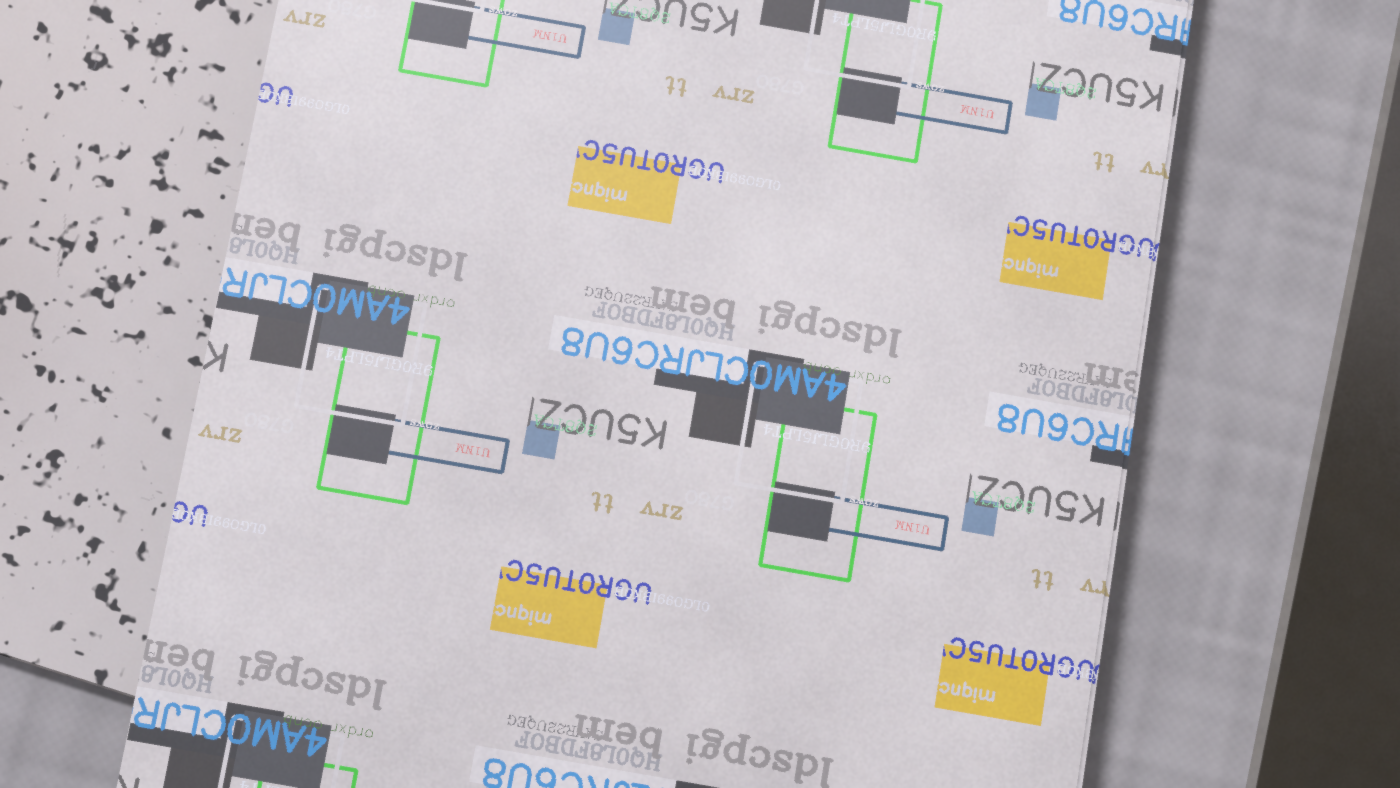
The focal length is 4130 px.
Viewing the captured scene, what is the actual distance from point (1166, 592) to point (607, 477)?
0.098 metres

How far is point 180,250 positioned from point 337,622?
2.97 inches

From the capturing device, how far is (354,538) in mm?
670

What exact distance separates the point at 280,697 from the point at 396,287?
71 mm

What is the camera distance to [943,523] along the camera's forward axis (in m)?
0.676

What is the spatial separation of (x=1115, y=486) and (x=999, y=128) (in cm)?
6.4

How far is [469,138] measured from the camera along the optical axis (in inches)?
27.11

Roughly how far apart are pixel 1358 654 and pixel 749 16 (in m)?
0.866

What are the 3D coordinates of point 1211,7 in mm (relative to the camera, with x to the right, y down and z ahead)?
(90, -68, 724)

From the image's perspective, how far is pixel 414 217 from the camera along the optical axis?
0.684 m

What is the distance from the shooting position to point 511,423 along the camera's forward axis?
0.676m

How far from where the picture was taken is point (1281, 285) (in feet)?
2.333

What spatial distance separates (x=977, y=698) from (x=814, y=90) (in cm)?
10.7

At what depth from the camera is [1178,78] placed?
70.0 cm

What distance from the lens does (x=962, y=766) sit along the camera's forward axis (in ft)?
2.185

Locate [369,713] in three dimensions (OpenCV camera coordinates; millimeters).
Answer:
(-53, 51, 662)

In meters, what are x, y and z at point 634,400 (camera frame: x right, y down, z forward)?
(-0.011, 0.001, 0.678)

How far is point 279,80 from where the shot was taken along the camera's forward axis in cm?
68.9
